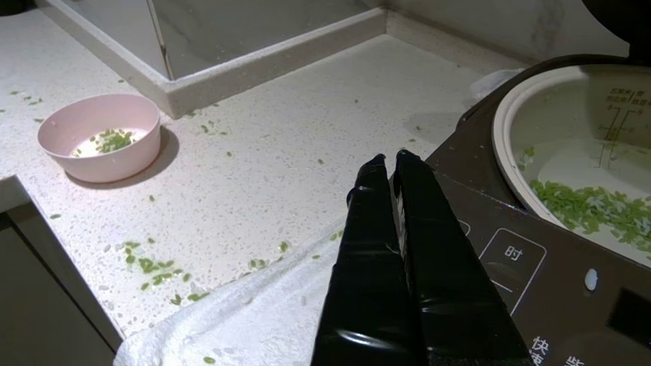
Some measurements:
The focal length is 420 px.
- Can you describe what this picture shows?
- My black gripper is over a pale speckled counter strewn with small green pieces, with a pink bowl on the left and an open cooker holding more green pieces on the right.
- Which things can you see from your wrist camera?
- I can see a pink bowl, an open rice cooker, a white cloth, scattered green bits, a speckled countertop and my black gripper fingers.
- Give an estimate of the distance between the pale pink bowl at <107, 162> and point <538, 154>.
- They're about 40 centimetres apart.
